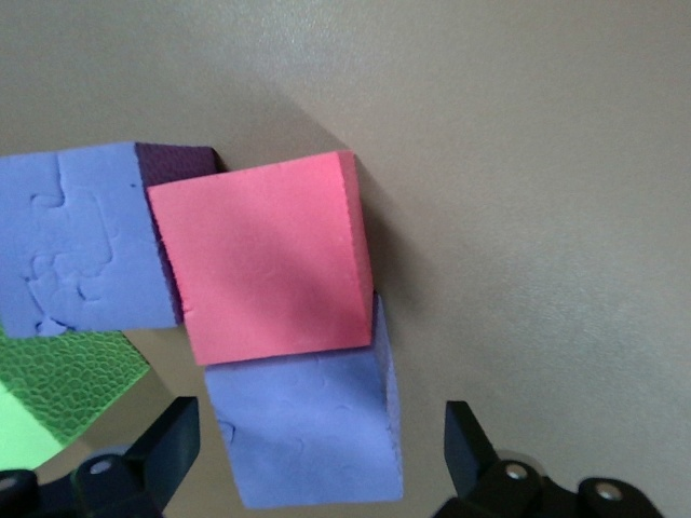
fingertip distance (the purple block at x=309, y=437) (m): 0.021
